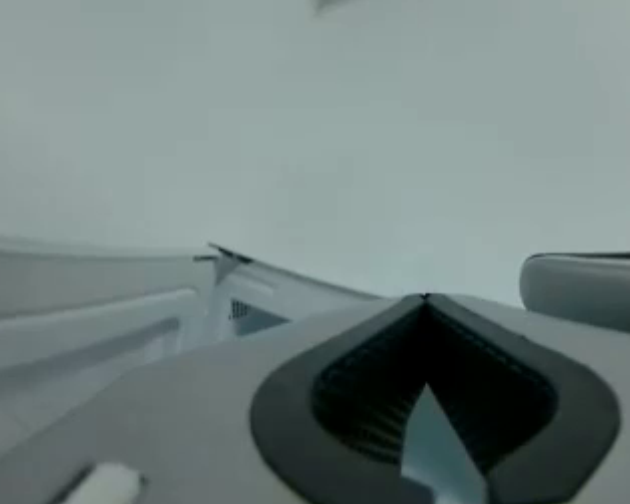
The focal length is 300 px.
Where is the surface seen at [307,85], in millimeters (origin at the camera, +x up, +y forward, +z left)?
(366, 636, 35)

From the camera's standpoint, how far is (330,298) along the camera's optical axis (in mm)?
219

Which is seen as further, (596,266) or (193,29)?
(193,29)

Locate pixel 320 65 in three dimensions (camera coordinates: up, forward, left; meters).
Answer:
(0.420, 0.630, 0.013)

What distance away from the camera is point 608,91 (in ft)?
1.310

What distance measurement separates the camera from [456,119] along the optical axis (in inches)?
20.73

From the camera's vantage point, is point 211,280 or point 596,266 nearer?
point 596,266

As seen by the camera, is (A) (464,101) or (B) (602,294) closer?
(B) (602,294)

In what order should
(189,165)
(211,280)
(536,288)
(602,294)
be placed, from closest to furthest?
(602,294)
(536,288)
(211,280)
(189,165)

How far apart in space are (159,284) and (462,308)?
150 millimetres

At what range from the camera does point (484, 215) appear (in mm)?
509

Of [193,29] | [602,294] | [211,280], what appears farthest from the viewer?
[193,29]

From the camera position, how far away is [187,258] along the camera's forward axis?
0.192m

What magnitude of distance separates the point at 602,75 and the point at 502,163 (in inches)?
14.72

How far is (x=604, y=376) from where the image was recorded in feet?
0.156

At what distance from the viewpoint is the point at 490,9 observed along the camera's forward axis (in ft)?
1.616

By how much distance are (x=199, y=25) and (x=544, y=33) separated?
750mm

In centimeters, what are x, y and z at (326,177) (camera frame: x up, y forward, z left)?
(14.6, 61.2, -1.8)

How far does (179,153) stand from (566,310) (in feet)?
1.720

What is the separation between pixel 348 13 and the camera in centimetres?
61.6

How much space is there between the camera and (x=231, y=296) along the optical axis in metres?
0.243

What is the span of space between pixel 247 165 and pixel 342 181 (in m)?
0.207

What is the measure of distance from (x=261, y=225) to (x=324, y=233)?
5.14 inches
